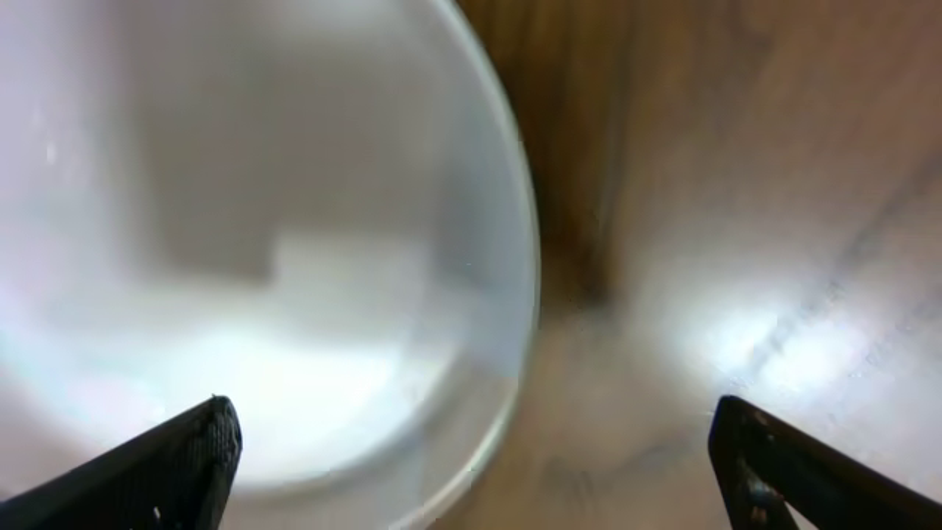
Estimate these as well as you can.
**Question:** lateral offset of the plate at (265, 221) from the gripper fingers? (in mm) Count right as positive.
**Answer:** -56

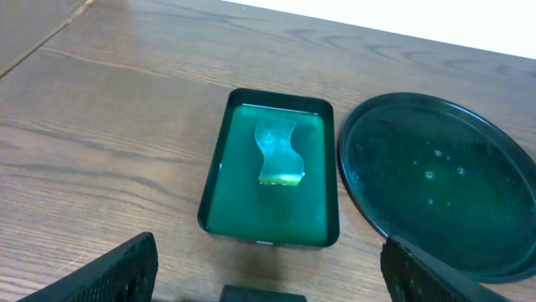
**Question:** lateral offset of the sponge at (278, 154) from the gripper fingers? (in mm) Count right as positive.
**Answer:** 14

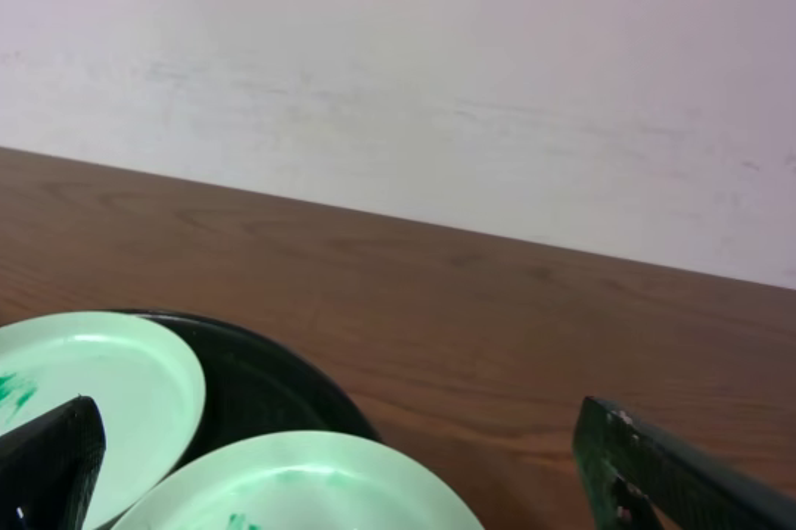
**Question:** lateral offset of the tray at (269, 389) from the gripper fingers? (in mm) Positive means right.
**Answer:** -44

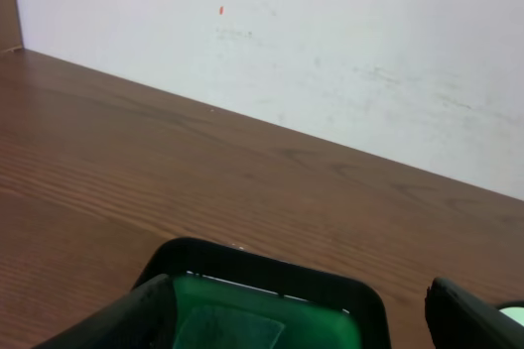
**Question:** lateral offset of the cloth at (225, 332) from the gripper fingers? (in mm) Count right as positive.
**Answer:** -51

